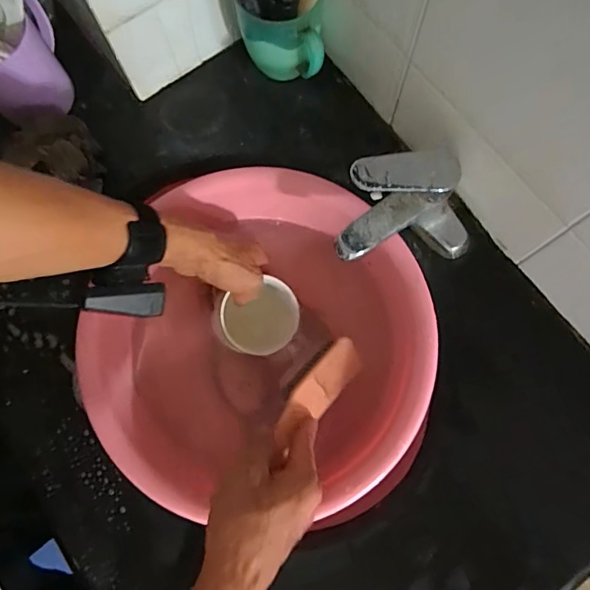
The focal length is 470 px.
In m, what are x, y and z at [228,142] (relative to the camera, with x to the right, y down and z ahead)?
(-0.074, -0.168, 0.520)

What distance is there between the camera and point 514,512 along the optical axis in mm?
482

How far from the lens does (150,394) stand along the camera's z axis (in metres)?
0.541

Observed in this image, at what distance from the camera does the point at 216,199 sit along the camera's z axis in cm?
51.5

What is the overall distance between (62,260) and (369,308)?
348mm

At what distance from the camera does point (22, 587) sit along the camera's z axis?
412 millimetres

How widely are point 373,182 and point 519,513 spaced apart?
0.363 metres

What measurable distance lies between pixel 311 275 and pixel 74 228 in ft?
1.006

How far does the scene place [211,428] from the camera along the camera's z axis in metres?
0.538

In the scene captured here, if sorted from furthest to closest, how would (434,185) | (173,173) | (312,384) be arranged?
(173,173)
(312,384)
(434,185)

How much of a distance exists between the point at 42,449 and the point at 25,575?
105mm

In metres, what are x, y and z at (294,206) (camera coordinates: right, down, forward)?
(0.000, -0.098, 0.526)

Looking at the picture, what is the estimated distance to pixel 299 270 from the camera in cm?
58.0

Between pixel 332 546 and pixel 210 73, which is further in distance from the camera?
pixel 210 73

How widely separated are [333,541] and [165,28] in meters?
0.522

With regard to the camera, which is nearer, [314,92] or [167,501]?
[167,501]

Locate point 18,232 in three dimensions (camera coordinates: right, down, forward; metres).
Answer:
(-0.172, -0.039, 0.294)

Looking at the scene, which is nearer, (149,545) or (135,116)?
(149,545)

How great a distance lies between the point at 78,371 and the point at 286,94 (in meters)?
0.364

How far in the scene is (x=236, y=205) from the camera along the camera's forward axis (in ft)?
1.737

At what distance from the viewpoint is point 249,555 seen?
0.311m

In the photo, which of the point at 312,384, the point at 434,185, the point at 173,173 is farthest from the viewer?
the point at 173,173

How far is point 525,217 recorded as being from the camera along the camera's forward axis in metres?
0.454
